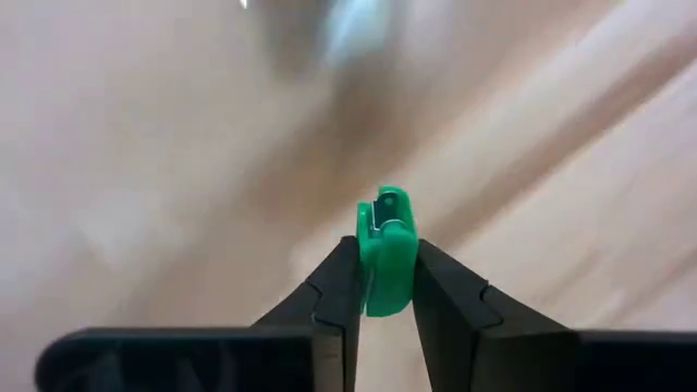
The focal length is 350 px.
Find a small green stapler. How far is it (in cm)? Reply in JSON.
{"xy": [387, 219], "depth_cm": 8.8}
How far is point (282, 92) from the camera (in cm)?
12.1
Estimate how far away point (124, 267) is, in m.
0.128
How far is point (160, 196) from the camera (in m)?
0.123
